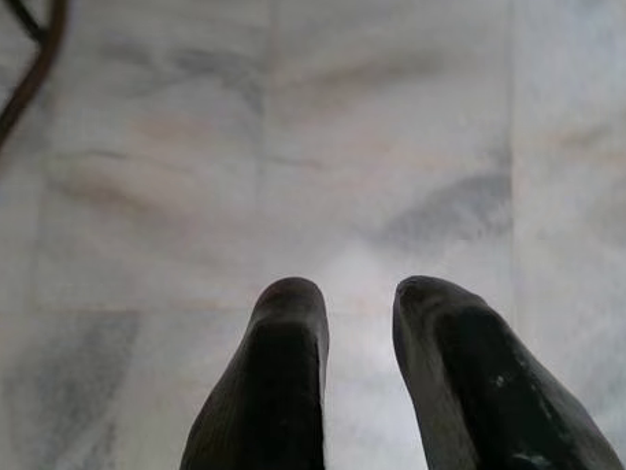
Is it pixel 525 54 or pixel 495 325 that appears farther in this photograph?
pixel 525 54

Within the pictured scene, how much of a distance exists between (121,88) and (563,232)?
658 millimetres

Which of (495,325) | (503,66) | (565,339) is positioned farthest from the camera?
(503,66)

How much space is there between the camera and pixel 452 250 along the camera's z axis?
71.9cm

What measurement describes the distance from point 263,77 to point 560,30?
17.44 inches

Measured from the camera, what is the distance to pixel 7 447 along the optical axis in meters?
0.653

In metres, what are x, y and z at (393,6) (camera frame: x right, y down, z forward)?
(0.120, -0.347, 0.852)

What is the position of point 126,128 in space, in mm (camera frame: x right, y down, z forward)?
(-274, -155, 801)

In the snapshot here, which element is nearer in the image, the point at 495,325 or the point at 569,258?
the point at 495,325

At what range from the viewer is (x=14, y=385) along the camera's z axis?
67.3cm

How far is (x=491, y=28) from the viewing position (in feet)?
2.733

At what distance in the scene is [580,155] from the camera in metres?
0.759

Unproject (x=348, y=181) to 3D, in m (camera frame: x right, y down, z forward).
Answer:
(0.045, -0.071, 0.746)

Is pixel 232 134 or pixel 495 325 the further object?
pixel 232 134

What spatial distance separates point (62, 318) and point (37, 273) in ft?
0.252

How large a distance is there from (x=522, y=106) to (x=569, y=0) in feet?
0.666

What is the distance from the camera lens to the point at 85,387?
67.0cm

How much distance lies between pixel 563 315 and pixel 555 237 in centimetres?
10.2

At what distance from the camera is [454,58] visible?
2.682ft

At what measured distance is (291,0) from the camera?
0.853 metres

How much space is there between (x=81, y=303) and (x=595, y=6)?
2.790 feet

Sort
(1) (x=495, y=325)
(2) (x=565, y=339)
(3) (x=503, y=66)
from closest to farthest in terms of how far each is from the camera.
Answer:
1. (1) (x=495, y=325)
2. (2) (x=565, y=339)
3. (3) (x=503, y=66)

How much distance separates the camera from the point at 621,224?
2.403 feet
